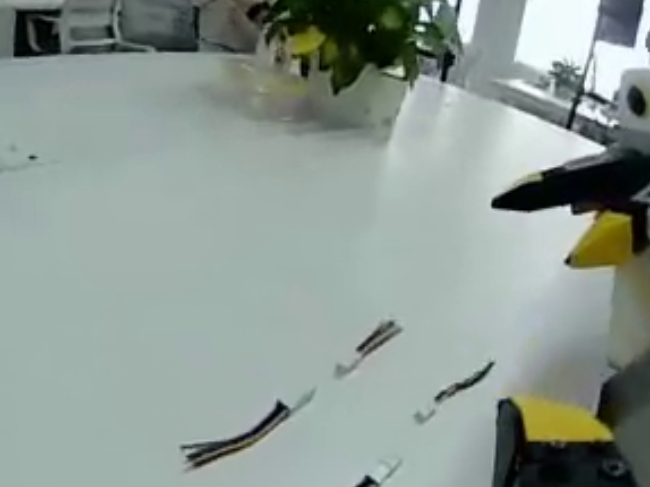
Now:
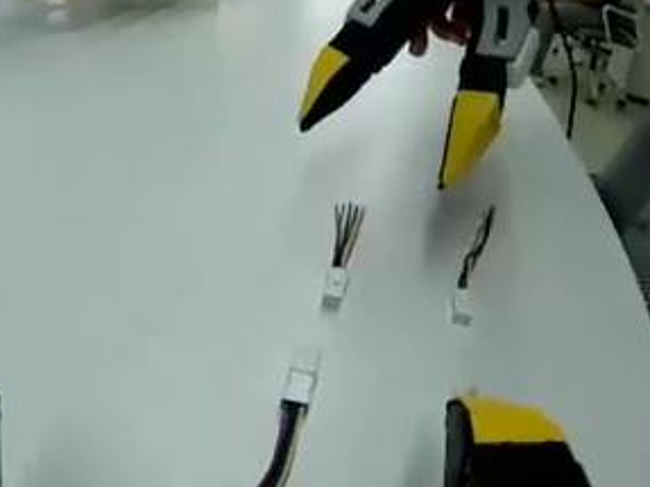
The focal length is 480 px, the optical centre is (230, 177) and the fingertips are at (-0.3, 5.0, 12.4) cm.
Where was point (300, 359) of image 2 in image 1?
[301, 386]
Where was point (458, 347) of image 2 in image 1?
[408, 434]
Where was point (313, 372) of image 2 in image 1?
[305, 396]
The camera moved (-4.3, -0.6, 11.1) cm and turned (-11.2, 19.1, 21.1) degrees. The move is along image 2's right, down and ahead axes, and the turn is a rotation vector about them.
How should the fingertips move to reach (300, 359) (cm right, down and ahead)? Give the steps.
Match in image 1: (301, 386)
Lens distortion: too large to triangulate
Depth by eye ≈ 18.2 cm
Right of the camera ≈ 2.8 cm
Down from the camera ≈ 7.3 cm
Offset = (right, down, depth) - fingertips = (2.8, 7.3, 18.2) - (-0.3, 5.0, 12.4) = (3.1, 2.3, 5.8) cm
Would the fingertips close on that exact spot? no
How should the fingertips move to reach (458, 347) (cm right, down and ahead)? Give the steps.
Match in image 1: (408, 434)
Lens distortion: too large to triangulate
Depth by eye ≈ 18.1 cm
Right of the camera ≈ 9.8 cm
Down from the camera ≈ 7.3 cm
Offset = (right, down, depth) - fingertips = (9.8, 7.3, 18.1) - (-0.3, 5.0, 12.4) = (10.1, 2.3, 5.7) cm
Would the fingertips close on that exact spot? no
